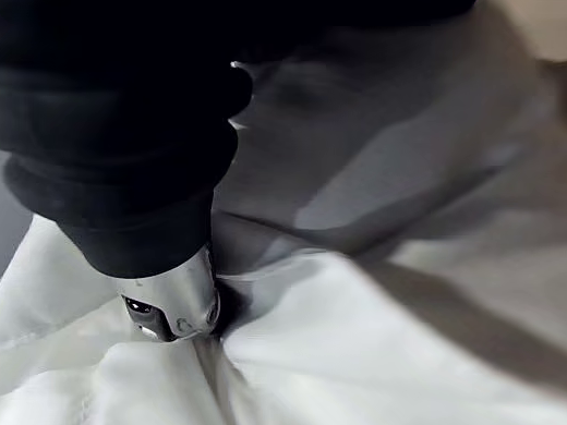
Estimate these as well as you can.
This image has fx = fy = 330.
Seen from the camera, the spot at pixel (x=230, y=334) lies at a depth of 108 mm.
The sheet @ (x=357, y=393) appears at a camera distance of 88 mm.
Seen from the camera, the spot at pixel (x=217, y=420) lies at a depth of 94 mm.
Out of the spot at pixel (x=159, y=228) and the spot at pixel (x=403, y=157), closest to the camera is the spot at pixel (x=159, y=228).
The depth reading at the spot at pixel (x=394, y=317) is 88 mm.
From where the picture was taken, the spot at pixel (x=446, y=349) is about 83 mm away.
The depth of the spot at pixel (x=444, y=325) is 88 mm.
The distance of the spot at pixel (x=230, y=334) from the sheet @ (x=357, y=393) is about 44 mm.
